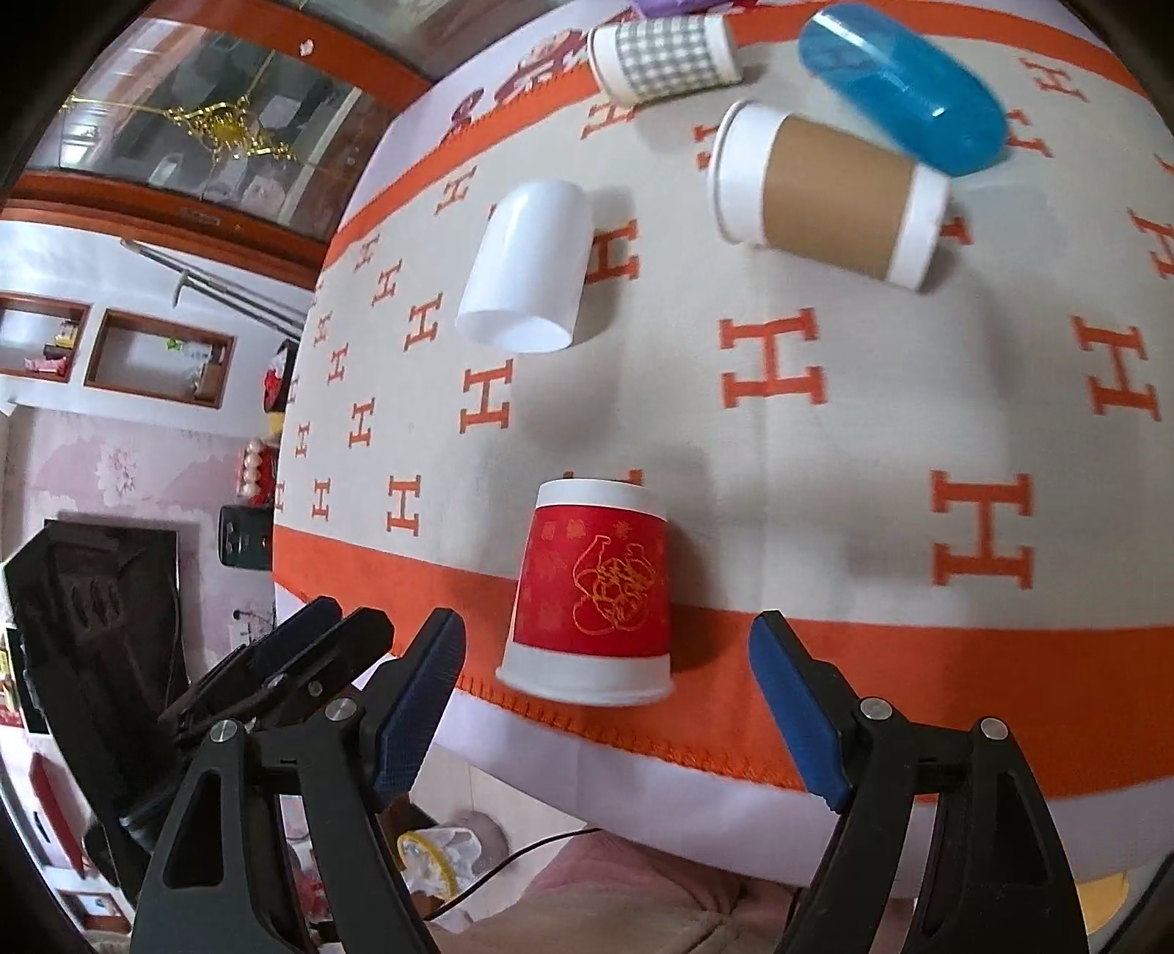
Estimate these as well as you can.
The width across the red paper cup at (588, 630) works out to 57 millimetres.
The camera is separated from the plain white plastic cup at (523, 289) by 198 millimetres.
From one end to the other, the red paper cup at (588, 630) is roughly 81 millimetres.
Along the camera's viewing axis, the red paper cup at (588, 630) is 151 millimetres out.
